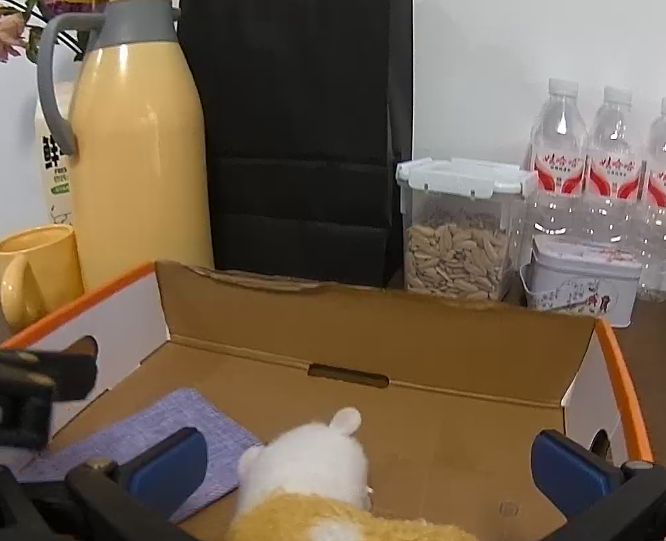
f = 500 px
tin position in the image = x=582, y=287
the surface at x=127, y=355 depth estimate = 34.4 centimeters
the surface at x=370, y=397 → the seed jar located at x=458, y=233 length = 18.7 centimeters
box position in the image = x=370, y=341
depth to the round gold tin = Not in frame
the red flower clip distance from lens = No red flower clip in this image
